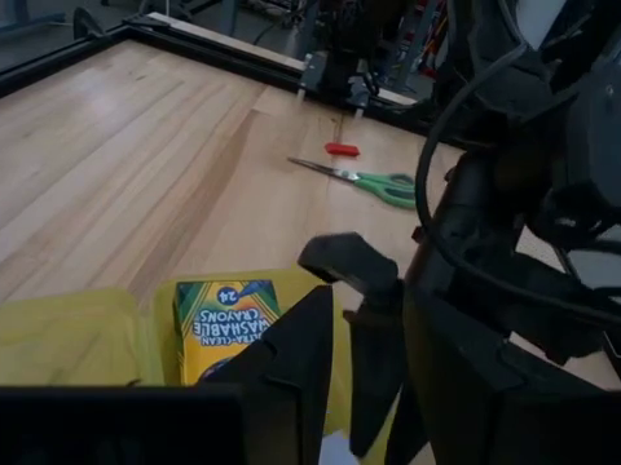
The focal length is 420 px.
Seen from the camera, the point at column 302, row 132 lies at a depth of 63.1 centimetres.
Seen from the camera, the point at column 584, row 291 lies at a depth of 18.9 centimetres.
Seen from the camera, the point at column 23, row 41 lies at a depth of 243.6 centimetres.
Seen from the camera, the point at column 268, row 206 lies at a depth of 46.6 centimetres.
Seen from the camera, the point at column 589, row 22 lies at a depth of 60.5 centimetres.
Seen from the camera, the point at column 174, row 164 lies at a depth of 48.0 centimetres.
